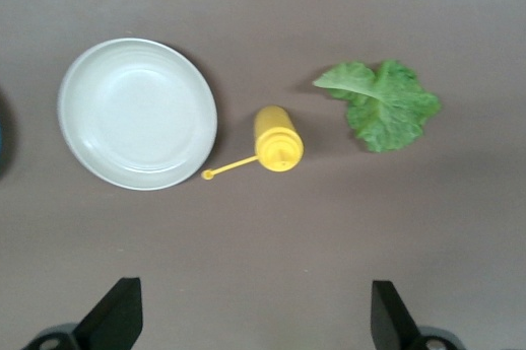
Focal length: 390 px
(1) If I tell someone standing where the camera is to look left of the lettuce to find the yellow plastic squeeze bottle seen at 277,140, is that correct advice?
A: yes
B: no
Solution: A
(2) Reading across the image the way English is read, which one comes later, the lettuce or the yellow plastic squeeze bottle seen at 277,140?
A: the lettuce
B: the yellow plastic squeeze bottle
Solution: A
